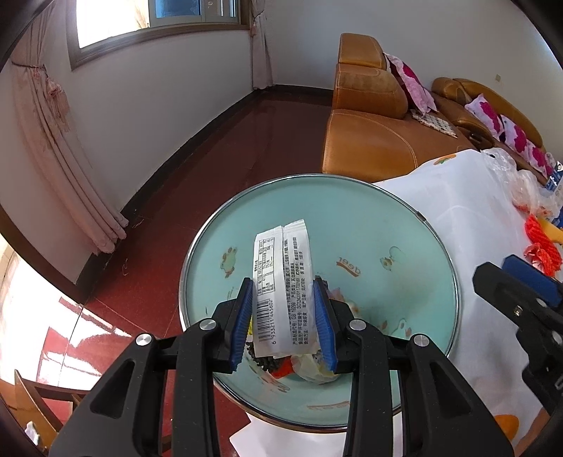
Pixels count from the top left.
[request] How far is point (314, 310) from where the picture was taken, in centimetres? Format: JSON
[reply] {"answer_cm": 10.8}
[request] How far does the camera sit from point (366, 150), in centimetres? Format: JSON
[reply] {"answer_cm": 73.0}
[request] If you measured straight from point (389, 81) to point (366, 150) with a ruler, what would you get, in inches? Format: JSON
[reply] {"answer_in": 22.5}
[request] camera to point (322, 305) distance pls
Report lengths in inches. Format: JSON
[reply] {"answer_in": 3.7}
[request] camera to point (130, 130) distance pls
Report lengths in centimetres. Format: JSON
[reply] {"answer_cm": 79.7}
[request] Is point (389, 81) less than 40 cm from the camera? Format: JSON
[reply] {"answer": false}
